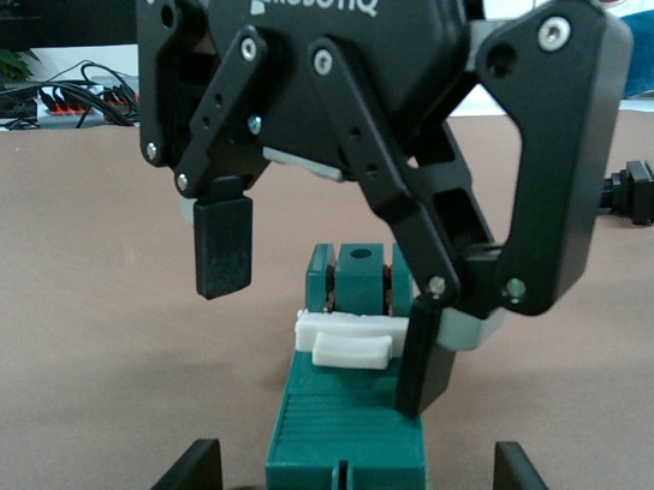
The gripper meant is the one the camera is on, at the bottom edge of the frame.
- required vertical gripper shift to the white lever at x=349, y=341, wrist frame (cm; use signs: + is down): -5
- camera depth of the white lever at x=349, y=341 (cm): 14
